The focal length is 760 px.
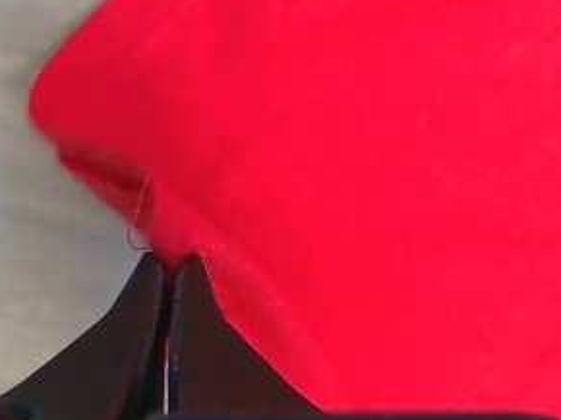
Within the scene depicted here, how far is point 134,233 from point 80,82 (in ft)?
0.164

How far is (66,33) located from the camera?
0.209 metres

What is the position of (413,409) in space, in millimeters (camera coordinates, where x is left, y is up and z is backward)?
(-48, -72, -286)

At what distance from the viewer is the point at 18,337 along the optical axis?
23.2 centimetres

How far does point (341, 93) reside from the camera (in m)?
0.238

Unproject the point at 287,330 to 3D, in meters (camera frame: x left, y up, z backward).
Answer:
(-0.002, -0.040, -0.257)

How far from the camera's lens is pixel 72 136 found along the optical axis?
0.715ft

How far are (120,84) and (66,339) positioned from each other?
0.274ft

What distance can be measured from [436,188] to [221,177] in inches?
2.89

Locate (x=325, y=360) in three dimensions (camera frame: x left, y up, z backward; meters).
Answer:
(-0.015, -0.052, -0.268)

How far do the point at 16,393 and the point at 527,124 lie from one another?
0.713 ft

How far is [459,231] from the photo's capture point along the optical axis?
10.46 inches

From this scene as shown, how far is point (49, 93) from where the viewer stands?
0.696 ft

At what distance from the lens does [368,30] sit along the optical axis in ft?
0.767

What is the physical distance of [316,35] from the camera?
0.229 meters

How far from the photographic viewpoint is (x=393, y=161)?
25.0cm

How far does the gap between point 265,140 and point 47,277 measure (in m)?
0.080

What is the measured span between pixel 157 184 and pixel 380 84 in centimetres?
7.6

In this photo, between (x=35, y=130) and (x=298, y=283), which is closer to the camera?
(x=35, y=130)

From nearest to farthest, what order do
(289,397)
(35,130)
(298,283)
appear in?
(289,397) < (35,130) < (298,283)

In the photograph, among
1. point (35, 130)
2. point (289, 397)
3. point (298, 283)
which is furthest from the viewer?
point (298, 283)

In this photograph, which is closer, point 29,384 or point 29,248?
point 29,384

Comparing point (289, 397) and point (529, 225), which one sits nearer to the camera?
point (289, 397)
